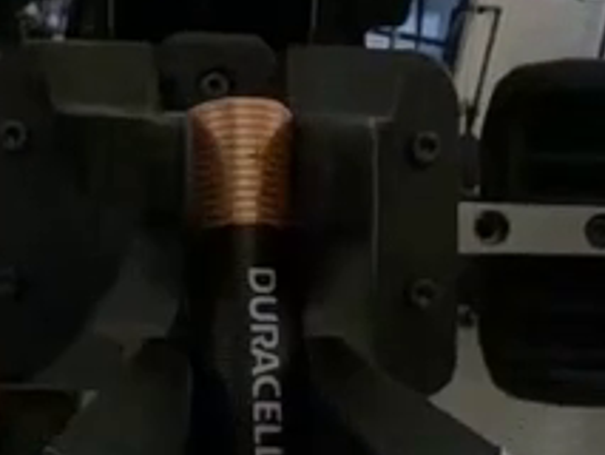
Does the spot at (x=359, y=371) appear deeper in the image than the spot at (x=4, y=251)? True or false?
false
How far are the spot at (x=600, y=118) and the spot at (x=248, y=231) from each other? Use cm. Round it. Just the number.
10
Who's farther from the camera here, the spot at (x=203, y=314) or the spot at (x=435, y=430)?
spot at (x=203, y=314)
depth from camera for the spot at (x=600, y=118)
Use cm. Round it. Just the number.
18
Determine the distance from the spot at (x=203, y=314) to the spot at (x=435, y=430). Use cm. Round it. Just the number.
3
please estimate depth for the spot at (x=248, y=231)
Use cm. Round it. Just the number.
11
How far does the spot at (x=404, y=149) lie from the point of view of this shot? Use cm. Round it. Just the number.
16
